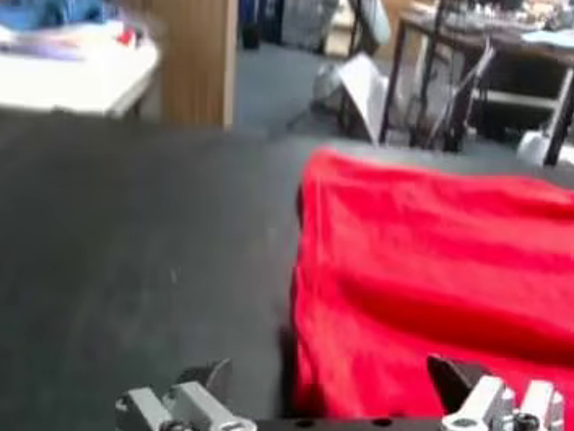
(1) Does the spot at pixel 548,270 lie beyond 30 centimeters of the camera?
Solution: Yes.
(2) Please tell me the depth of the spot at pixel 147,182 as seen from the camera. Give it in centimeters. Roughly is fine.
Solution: ~43 centimeters.
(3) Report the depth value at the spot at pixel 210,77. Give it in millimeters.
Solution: ~1010 millimeters.
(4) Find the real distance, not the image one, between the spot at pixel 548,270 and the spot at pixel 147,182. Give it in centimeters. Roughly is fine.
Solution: ~31 centimeters.
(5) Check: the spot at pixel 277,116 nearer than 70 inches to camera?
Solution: No.
